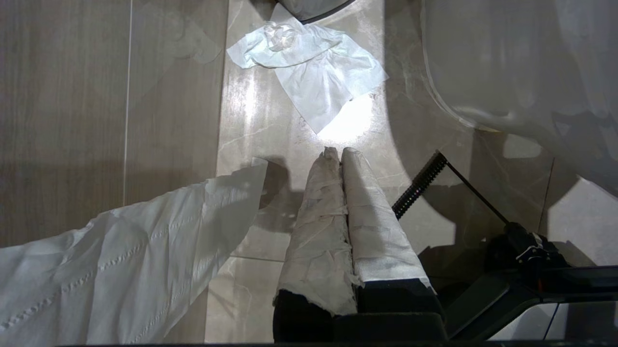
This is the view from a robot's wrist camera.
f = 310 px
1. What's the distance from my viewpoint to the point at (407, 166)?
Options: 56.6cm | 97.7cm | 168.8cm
56.6cm
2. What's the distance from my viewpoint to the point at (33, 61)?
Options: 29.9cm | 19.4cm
19.4cm
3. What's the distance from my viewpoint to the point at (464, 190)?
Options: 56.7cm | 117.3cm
56.7cm
